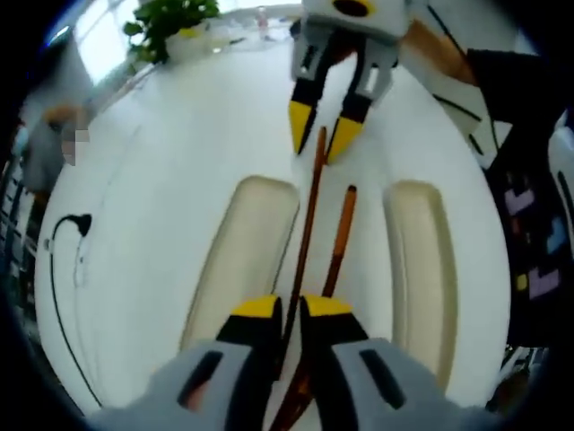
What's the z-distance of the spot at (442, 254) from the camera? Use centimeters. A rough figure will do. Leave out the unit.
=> 12
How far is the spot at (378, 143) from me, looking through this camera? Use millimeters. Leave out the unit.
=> 180
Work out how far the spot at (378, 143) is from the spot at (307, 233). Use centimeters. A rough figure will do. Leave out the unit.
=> 13
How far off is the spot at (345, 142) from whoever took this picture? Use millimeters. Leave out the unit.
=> 143
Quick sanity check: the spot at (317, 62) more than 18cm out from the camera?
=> No.
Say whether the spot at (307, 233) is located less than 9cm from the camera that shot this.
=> No.
